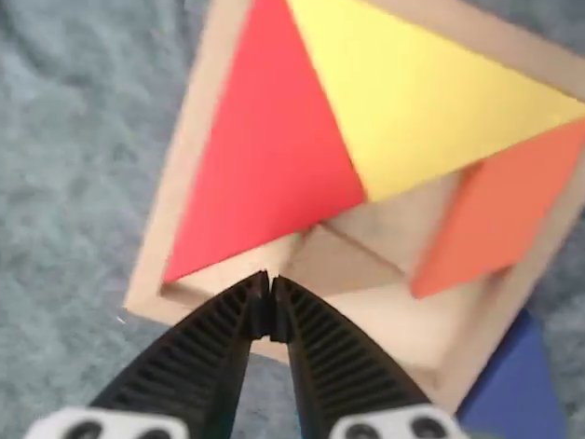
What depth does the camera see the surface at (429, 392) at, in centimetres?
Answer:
~15.4cm.
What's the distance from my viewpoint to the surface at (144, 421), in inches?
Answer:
~2.9in.
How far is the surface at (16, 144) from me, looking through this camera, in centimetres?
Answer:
~12.9cm.
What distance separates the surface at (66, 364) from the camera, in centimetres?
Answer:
~15.5cm.
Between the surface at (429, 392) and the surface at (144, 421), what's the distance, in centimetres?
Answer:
~11.3cm.
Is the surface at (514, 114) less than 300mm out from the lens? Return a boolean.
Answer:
True
